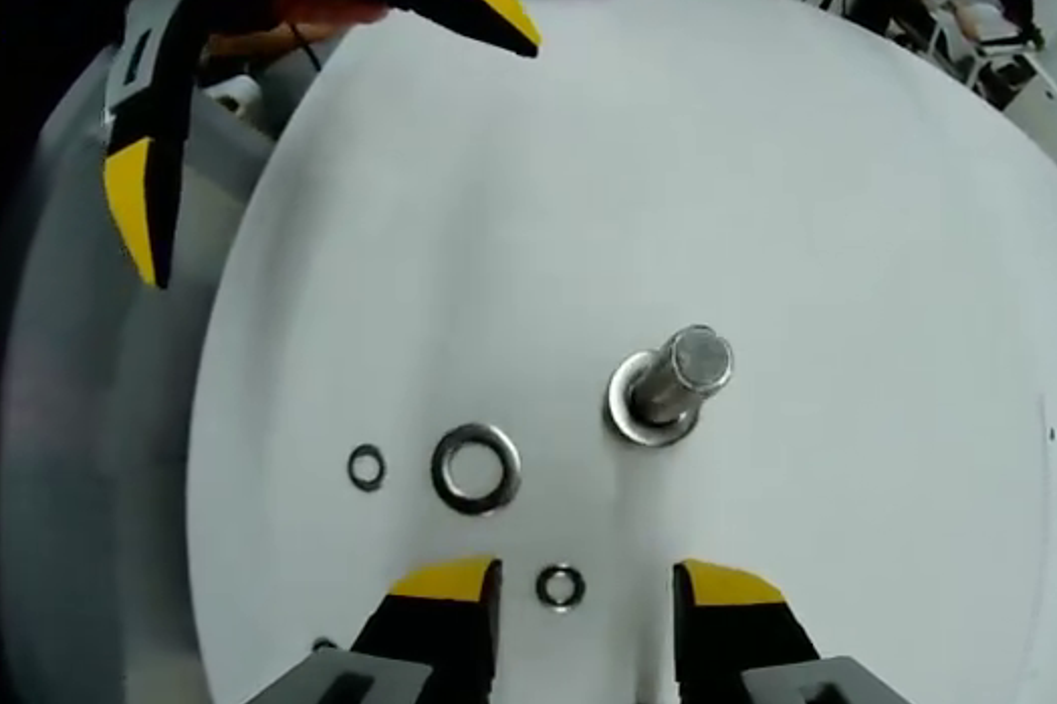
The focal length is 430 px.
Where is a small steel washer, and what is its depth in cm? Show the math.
Pixel: (466, 434)
Edges: (476, 424), (476, 515)
Apparent span = 515 - 424 = 91 px
Actual span ≈ 3.5 cm
Distance from the camera = focal length × actual span / apparent span = 430 × 3.5 / 91 = 16.5 cm
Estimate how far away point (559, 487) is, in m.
0.16
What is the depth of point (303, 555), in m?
0.15
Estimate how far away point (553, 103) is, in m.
0.21
